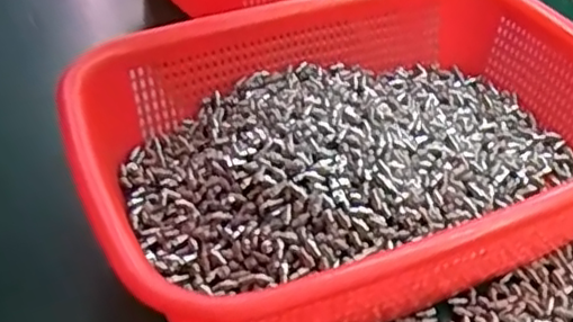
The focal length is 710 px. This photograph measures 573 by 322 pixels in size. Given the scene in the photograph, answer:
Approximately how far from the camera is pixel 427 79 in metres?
0.472

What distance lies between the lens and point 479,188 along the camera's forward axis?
381mm

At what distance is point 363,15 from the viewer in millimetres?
447

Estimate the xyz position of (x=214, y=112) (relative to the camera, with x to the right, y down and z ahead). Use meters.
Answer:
(-0.042, -0.029, 0.422)

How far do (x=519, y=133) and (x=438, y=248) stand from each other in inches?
6.99

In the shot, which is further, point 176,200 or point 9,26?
point 9,26

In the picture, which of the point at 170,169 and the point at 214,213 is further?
the point at 170,169

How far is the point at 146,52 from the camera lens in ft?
1.320

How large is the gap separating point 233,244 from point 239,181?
3.3 centimetres

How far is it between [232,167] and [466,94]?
18.1 centimetres

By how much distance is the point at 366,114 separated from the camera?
0.391 m

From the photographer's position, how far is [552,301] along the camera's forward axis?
0.337 m

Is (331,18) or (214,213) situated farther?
(331,18)

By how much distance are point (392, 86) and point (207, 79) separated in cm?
11.6

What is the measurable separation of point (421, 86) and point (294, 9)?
0.326 ft

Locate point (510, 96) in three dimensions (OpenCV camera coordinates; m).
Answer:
(0.147, -0.042, 0.451)

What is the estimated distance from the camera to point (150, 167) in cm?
40.5

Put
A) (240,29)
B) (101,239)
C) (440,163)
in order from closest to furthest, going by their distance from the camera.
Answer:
1. (101,239)
2. (440,163)
3. (240,29)

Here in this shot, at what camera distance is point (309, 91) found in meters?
0.408

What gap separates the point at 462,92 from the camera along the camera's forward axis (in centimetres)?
45.9

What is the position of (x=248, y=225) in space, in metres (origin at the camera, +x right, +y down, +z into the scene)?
(-0.018, 0.031, 0.345)

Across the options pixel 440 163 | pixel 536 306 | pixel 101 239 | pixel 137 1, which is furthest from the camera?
pixel 137 1

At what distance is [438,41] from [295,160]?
0.594ft
